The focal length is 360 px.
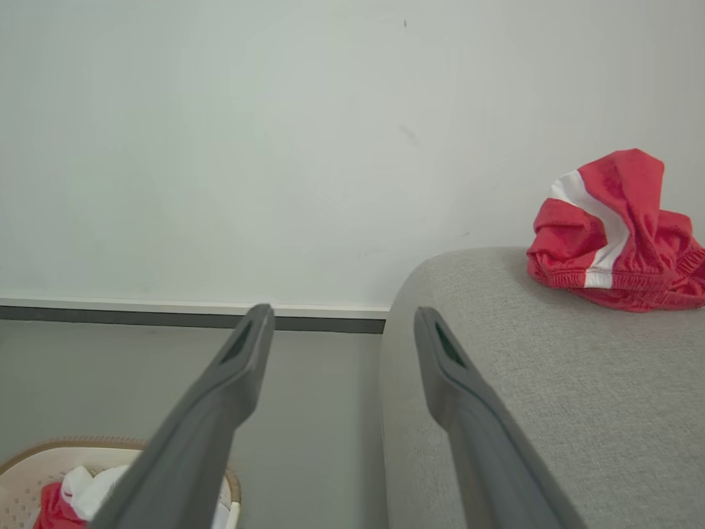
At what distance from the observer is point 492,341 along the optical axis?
30.8 cm

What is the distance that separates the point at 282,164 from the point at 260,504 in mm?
558

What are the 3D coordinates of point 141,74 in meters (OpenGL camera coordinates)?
(-0.347, 0.311, -0.592)

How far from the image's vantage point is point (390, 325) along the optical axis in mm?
507

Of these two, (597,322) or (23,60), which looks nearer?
(597,322)

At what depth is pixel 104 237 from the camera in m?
0.73

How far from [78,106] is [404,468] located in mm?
759

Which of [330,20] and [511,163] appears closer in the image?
[330,20]

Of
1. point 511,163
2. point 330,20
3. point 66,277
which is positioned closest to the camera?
point 330,20

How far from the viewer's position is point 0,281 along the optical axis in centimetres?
78.7

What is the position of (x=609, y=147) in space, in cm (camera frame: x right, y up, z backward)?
(44.7, 20.4, -62.9)

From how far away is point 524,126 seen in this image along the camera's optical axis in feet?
2.03

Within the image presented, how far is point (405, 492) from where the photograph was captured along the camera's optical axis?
292mm

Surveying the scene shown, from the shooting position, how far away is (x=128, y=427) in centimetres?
59.1

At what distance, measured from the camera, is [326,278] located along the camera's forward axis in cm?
77.2

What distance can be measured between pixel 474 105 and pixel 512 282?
1.201ft

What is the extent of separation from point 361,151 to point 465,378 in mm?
610

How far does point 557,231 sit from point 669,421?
0.586 feet

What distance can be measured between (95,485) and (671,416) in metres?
0.55

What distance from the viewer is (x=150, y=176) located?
0.67 meters

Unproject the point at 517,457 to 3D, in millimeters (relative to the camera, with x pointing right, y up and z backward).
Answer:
(29, -34, -61)

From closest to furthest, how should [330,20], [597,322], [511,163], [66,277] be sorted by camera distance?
[597,322] < [330,20] < [511,163] < [66,277]

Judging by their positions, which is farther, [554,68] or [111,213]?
[111,213]
